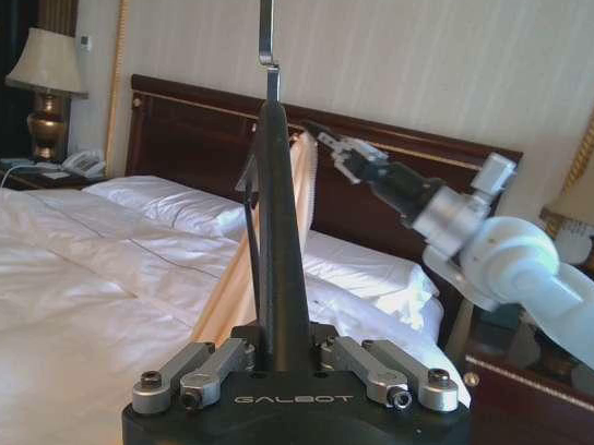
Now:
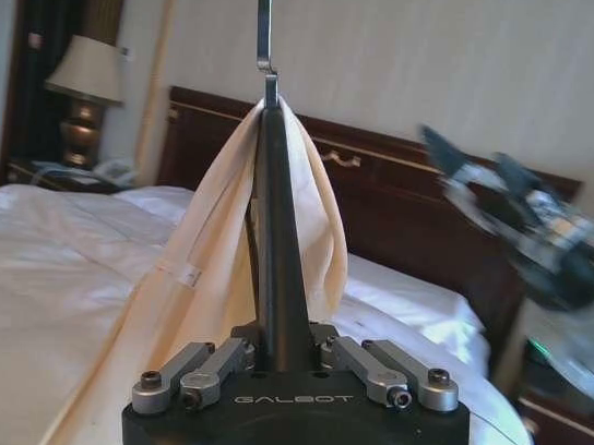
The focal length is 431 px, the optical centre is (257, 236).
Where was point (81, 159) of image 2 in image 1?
[49, 153]
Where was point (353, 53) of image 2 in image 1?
[307, 37]
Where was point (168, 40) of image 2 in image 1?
[126, 28]
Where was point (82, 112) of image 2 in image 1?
[46, 106]
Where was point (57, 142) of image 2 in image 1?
[23, 136]
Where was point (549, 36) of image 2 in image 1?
[488, 15]
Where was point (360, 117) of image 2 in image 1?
[318, 99]
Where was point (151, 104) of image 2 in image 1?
[114, 93]
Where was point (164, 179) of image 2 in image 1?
[133, 168]
